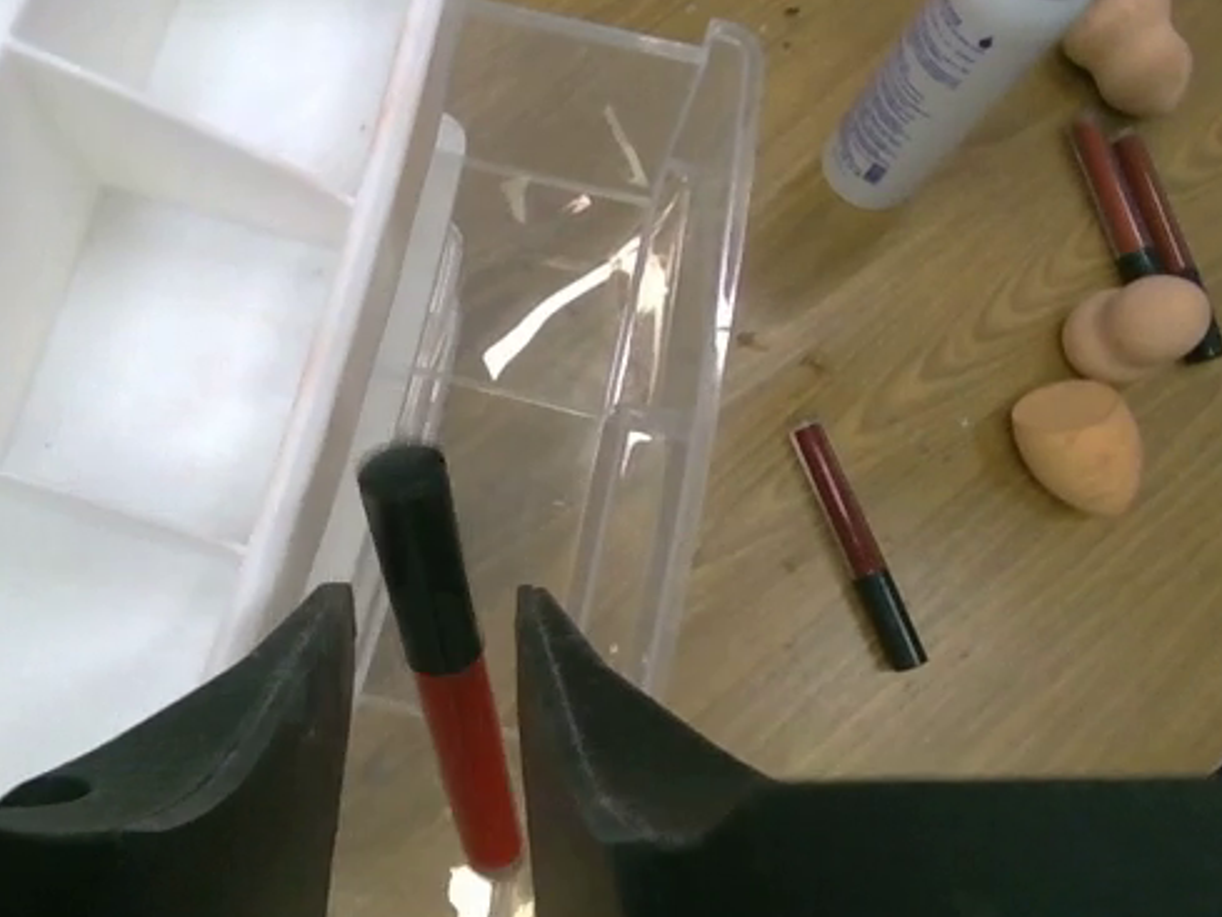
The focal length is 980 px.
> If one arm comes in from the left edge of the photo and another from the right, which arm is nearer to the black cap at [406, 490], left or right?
left
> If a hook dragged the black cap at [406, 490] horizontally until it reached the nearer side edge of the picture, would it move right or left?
left
